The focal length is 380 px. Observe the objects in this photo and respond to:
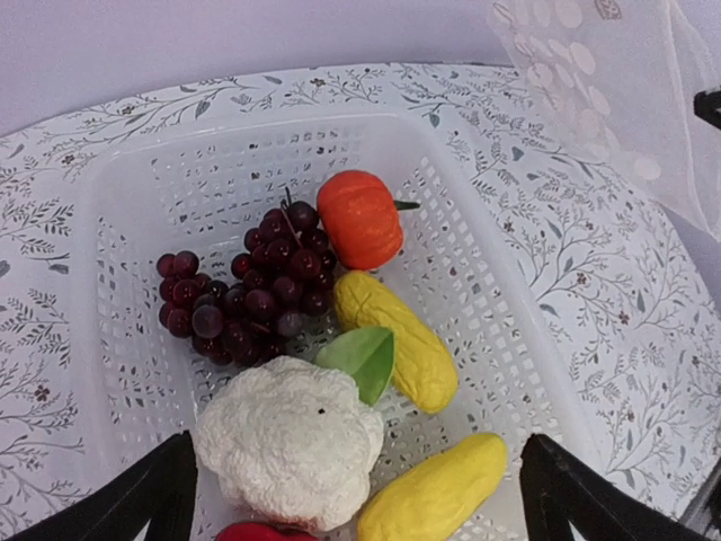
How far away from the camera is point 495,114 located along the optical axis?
0.495 m

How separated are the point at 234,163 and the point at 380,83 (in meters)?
0.288

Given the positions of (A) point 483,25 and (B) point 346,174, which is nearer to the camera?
(B) point 346,174

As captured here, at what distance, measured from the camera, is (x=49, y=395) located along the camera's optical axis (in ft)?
0.741

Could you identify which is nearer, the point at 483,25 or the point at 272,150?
the point at 272,150

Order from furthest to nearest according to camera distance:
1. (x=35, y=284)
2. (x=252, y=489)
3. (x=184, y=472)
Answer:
(x=35, y=284), (x=252, y=489), (x=184, y=472)

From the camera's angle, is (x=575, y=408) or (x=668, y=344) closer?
(x=575, y=408)

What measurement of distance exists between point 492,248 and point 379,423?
13.6 cm

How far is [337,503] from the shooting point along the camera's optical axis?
19.7 centimetres

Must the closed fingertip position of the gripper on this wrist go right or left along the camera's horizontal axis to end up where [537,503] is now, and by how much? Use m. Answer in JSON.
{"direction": "right", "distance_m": 0.047}

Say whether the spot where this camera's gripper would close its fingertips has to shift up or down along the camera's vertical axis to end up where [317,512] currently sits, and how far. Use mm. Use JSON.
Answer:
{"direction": "down", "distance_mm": 89}

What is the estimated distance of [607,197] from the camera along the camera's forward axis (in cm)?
47.0

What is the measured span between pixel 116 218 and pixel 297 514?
0.726 ft

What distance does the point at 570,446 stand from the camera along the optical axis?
0.193 m

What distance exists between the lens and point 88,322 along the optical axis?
0.168 m

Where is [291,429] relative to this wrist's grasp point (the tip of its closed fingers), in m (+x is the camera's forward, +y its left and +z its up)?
(0.093, 0.035, -0.034)

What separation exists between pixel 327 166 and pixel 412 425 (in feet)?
0.711

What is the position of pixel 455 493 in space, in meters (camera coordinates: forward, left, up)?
(0.201, -0.060, -0.138)

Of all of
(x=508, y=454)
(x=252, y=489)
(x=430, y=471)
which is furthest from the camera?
(x=508, y=454)

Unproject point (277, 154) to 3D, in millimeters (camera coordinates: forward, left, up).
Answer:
(280, 60, 84)

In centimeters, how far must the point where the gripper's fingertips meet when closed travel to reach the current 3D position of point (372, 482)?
19.2

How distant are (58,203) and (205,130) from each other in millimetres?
207

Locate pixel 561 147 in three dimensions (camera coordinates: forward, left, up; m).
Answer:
(0.498, -0.303, 0.176)

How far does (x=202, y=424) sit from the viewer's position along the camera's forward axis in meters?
0.194

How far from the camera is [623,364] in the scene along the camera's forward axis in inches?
13.52

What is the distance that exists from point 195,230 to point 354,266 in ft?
0.447

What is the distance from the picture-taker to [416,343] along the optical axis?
0.257m
